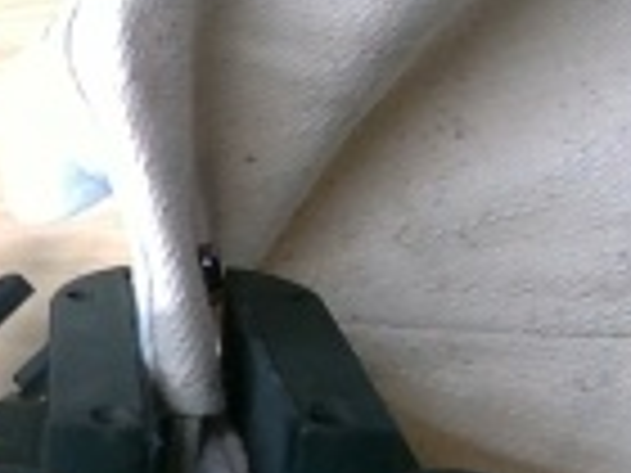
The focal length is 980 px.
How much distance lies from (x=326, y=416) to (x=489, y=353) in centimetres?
7.1

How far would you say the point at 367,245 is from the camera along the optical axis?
14.6cm

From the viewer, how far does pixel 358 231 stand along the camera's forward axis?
0.478ft

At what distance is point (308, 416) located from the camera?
7.9 centimetres

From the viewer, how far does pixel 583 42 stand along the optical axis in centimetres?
14.2

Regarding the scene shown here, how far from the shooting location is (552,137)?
144 mm

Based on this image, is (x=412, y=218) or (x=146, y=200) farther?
(x=412, y=218)

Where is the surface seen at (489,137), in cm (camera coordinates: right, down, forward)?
(2.3, -1.4, 14.5)

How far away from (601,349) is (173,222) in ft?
0.251

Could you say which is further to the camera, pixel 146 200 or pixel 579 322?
pixel 579 322

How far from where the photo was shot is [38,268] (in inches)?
21.00

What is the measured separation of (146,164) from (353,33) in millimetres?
35

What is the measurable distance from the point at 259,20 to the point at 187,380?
1.72 inches

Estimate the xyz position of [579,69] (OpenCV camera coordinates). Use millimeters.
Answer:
(34, -22, 143)

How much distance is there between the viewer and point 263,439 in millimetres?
86

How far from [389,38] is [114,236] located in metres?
0.404

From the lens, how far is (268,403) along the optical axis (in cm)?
8.6

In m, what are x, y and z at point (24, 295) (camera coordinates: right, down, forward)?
(-0.152, 0.030, 0.498)

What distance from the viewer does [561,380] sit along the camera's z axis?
0.147 metres
